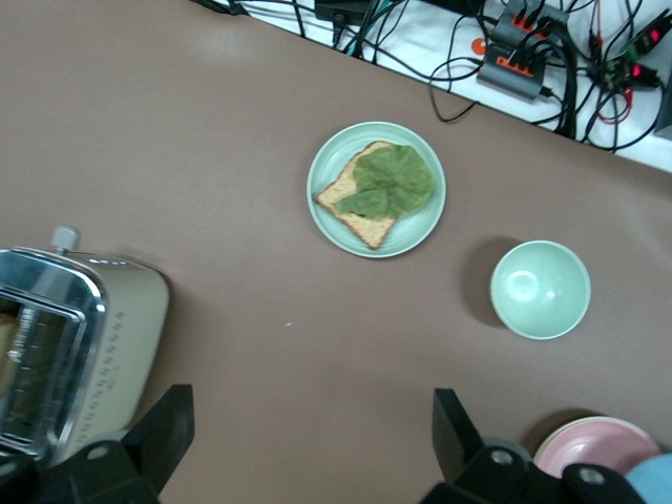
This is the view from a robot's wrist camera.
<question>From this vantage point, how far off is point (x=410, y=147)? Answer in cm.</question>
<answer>59.3</answer>
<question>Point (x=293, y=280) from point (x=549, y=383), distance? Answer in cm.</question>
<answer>41.0</answer>
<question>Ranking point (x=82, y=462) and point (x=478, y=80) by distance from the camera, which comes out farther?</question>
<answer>point (x=478, y=80)</answer>
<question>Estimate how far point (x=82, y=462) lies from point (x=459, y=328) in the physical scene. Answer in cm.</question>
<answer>56.2</answer>
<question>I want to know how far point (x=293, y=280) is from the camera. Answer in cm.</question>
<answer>61.0</answer>
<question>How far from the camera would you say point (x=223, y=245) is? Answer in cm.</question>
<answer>61.3</answer>
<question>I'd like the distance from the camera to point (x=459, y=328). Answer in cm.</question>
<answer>60.5</answer>
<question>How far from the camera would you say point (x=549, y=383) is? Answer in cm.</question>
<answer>59.9</answer>
